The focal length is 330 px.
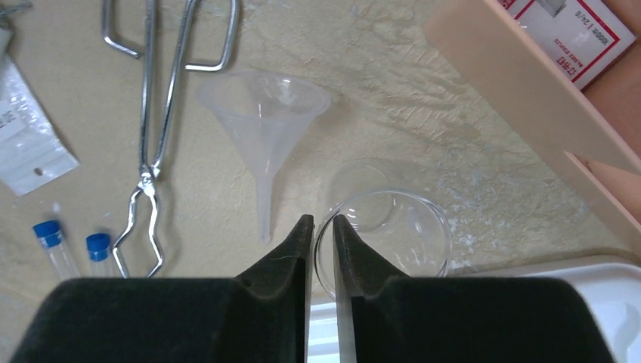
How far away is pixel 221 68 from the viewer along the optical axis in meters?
0.187

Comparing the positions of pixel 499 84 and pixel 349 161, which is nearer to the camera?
pixel 499 84

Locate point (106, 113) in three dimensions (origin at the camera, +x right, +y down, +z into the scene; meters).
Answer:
(-0.138, -0.046, 0.204)

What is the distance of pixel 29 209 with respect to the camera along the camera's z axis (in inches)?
9.09

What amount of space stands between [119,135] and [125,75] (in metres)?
0.038

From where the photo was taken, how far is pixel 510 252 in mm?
202

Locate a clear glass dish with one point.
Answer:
(392, 234)

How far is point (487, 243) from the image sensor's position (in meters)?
0.202

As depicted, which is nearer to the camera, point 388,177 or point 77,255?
point 388,177

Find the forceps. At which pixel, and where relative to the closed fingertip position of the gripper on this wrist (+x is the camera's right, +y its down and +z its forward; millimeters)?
(146,113), offset (-108, -60, 49)

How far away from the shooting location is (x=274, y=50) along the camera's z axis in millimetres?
182

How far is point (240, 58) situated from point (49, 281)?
8.96 inches

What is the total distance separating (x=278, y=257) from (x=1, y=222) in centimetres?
26.4

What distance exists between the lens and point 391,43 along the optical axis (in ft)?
0.574

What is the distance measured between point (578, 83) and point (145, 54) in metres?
0.231

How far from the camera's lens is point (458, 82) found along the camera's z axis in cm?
17.7

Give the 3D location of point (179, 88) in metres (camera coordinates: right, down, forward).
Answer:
(-0.087, -0.059, 0.194)

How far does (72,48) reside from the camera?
194mm

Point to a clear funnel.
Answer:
[264,113]

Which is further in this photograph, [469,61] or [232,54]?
[232,54]

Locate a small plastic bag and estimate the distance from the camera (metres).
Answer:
(27,144), 0.211 metres
